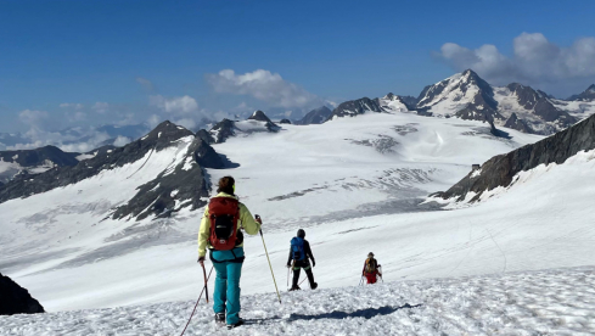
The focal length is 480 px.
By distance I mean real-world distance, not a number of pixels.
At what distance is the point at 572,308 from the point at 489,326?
182 cm

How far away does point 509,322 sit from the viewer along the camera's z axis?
7784 mm

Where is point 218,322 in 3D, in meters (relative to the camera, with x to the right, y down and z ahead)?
(-1.47, 2.99, 9.51)

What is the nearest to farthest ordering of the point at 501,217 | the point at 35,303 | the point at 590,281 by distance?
the point at 590,281 < the point at 35,303 < the point at 501,217

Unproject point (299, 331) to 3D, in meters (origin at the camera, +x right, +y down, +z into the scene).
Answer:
(0.08, 2.95, 8.61)

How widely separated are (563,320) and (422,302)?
3.24 metres

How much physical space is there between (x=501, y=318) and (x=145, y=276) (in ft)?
183

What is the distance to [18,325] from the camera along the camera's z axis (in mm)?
10803

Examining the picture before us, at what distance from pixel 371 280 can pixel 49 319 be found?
39.1 ft

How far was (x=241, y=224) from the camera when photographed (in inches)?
366

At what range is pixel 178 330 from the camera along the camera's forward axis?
9.29m

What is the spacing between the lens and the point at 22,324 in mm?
10936

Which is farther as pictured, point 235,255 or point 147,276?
point 147,276

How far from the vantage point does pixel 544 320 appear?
25.0 feet

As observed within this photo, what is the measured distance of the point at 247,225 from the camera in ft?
30.5

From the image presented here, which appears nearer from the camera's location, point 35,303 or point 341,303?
point 341,303

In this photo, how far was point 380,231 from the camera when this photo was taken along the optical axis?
54.5 metres

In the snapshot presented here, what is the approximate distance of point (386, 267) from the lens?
36.4 m

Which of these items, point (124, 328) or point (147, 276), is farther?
point (147, 276)

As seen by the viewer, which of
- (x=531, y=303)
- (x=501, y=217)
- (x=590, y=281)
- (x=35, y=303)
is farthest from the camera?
(x=501, y=217)

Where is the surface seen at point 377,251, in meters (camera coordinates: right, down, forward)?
(7.68, 7.92, 44.44)

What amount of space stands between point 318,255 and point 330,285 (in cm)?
1735

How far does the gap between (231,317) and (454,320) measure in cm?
414
